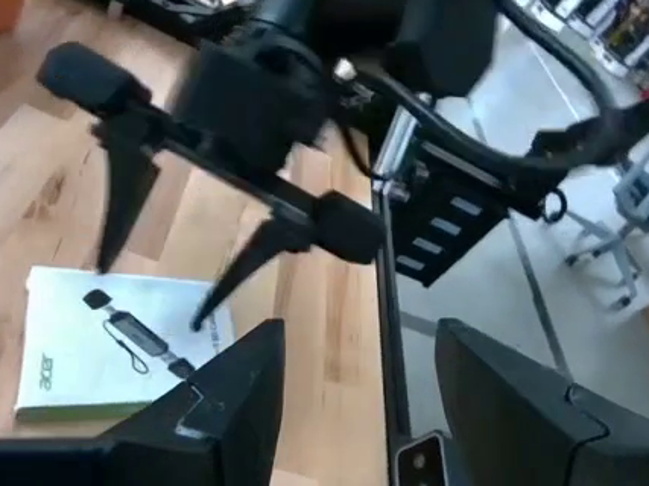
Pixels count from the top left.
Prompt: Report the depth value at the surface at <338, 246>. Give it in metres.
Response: 0.268

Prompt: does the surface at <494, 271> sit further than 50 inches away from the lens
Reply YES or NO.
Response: YES

